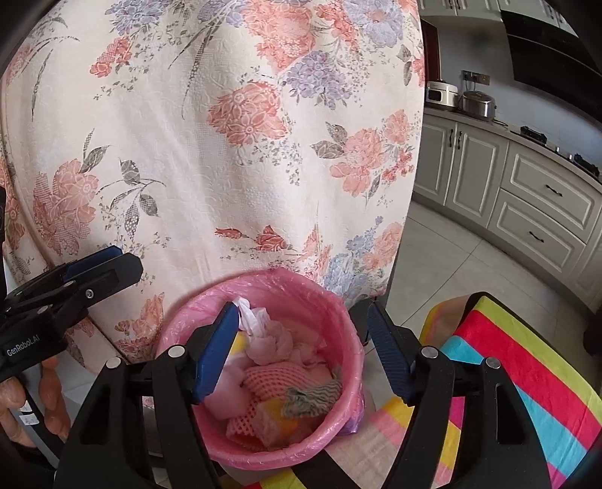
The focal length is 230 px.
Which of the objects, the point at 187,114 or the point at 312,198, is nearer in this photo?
the point at 187,114

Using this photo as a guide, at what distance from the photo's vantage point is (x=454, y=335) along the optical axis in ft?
0.896

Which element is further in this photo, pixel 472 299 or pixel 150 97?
pixel 472 299

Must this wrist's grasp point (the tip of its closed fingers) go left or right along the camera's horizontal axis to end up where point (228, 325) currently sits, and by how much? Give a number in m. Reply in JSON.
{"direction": "left", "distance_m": 0.037}

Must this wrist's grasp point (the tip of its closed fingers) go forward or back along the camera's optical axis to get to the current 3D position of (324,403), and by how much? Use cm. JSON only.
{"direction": "forward", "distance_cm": 9.3}

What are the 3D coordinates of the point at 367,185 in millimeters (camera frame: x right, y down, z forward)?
(107, -104, 365)

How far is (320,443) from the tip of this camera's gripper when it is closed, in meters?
0.129

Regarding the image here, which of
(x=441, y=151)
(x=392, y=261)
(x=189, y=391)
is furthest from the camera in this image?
(x=441, y=151)

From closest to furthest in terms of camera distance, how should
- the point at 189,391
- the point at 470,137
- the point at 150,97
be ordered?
the point at 189,391 → the point at 150,97 → the point at 470,137

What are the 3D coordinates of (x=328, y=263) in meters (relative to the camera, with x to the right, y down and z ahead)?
(0.047, 0.026, 0.411)

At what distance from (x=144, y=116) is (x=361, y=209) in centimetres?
34.9

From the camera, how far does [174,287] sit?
0.932 feet

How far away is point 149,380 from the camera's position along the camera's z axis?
0.197 feet

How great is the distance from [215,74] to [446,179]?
1685 mm

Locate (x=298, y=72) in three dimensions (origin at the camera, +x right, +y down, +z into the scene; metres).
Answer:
(-0.004, -0.212, 0.221)

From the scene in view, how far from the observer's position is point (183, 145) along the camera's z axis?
0.207 metres

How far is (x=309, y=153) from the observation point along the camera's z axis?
29.2 cm

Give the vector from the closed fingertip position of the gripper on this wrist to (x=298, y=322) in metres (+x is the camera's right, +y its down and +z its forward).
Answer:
(-0.007, 0.078, 0.218)

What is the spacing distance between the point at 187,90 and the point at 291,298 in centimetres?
28.5

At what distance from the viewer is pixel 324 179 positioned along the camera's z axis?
32.7cm

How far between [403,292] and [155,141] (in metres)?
1.180

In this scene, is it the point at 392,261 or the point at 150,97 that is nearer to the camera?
the point at 150,97

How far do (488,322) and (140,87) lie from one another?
0.555 metres

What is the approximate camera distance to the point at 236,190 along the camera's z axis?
0.812 ft

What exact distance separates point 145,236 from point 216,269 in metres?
0.113

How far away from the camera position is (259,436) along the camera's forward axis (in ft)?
0.727

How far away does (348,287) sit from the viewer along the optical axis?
0.512m
